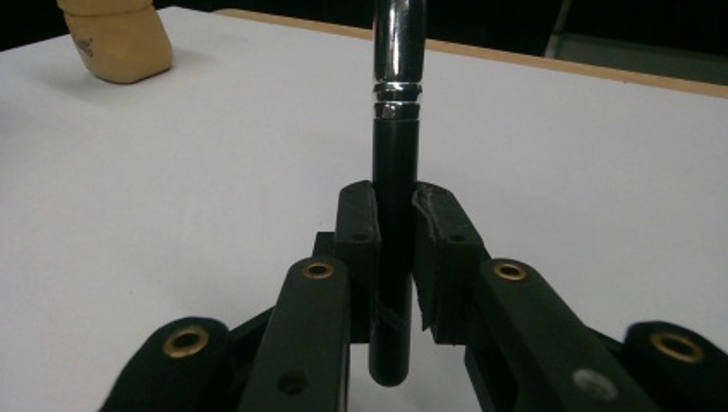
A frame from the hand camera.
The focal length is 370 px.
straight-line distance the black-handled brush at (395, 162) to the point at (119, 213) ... 18 cm
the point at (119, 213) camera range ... 20 cm
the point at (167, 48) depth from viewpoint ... 36 cm
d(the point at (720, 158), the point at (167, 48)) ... 44 cm
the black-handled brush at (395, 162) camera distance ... 8 cm
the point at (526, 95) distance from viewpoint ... 30 cm
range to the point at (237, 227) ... 19 cm
